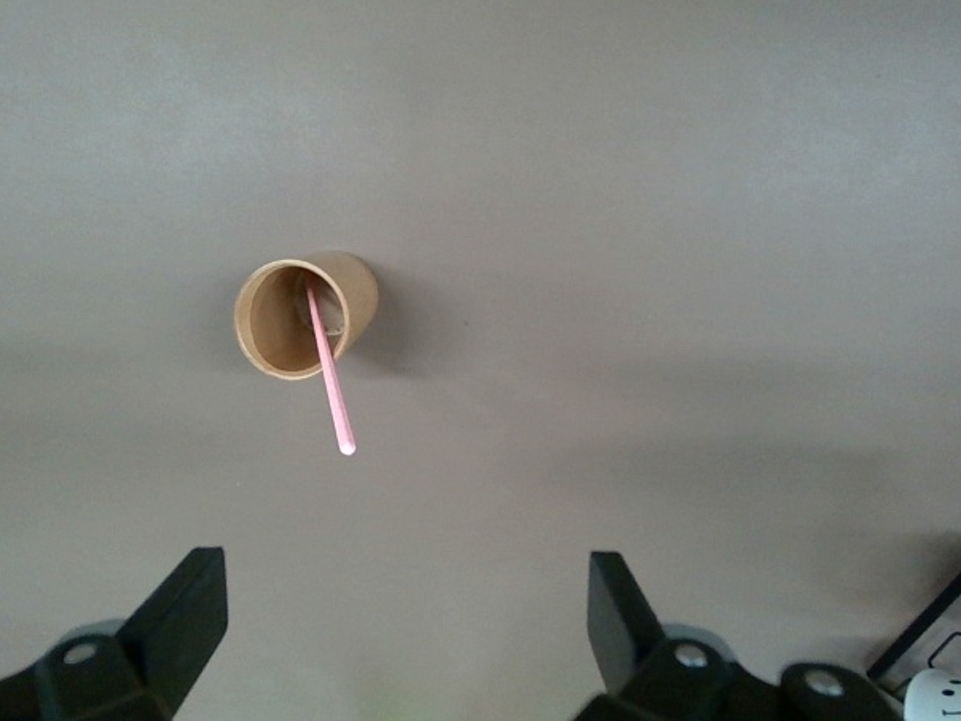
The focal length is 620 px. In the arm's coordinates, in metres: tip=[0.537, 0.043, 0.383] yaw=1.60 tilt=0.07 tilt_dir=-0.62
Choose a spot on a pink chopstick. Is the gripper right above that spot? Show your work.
Pink chopstick: pixel (346, 441)
Where the gripper would land: (456, 333)
Gap right in the image: about -0.061 m
Gap up in the image: about -0.035 m
Image right, in the arm's axes = (cos(yaw), sin(yaw)) = (cos(1.60), sin(1.60)) = (-0.029, 1.000)
Image up, in the arm's axes = (-sin(yaw), cos(yaw)) = (-1.000, -0.029)
Move = gap right * image right + gap up * image up = -0.061 * (-0.029, 1.000) + (-0.035) * (-1.000, -0.029) = (0.037, -0.060) m
New position = tip + move = (0.537, 0.043) + (0.037, -0.060) = (0.574, -0.017) m
Length of the move = sqrt(0.037^2 + (-0.060)^2) = 0.070 m
Lined up (within 0.02 m)? 0.070 >= 0.02, so no
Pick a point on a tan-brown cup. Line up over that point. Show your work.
Tan-brown cup: pixel (271, 321)
Where the gripper would land: (456, 333)
Gap right in the image: about -0.136 m
Gap up in the image: about 0.024 m
Image right, in the arm's axes = (cos(yaw), sin(yaw)) = (cos(1.60), sin(1.60)) = (-0.029, 1.000)
Image up, in the arm's axes = (-sin(yaw), cos(yaw)) = (-1.000, -0.029)
Move = gap right * image right + gap up * image up = -0.136 * (-0.029, 1.000) + 0.024 * (-1.000, -0.029) = (-0.020, -0.137) m
New position = tip + move = (0.537, 0.043) + (-0.020, -0.137) = (0.517, -0.094) m
Length of the move = sqrt((-0.020)^2 + (-0.137)^2) = 0.138 m
Lined up before moving (within 0.02 m)? 0.138 >= 0.02, so no
